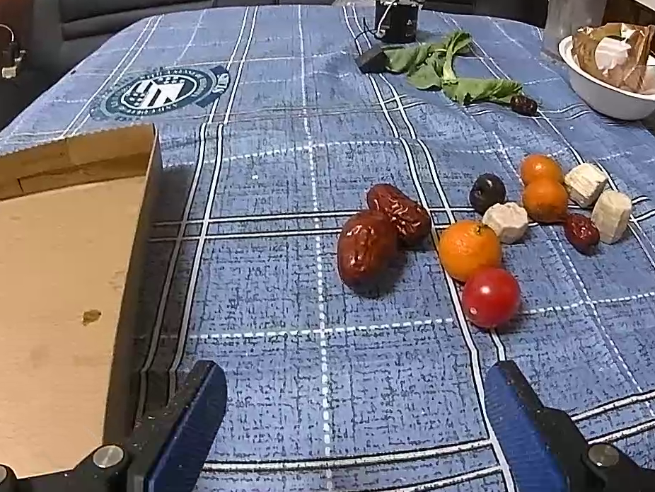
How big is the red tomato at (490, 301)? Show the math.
True size ≈ 3.1 cm
Edges: (490, 267), (490, 330)
Apparent size = 330 − 267 = 63 px
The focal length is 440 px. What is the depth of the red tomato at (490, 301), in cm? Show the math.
Distance from the camera = focal length × true size ÷ apparent size = 440 × 3.1 ÷ 63 = 21.7 cm
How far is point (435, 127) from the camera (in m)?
0.35
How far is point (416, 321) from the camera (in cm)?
21.7
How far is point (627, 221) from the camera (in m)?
0.26
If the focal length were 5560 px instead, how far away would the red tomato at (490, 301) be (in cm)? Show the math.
Distance from the camera = focal length × true size ÷ apparent size = 5560 × 3.1 ÷ 63 = 273.6 cm
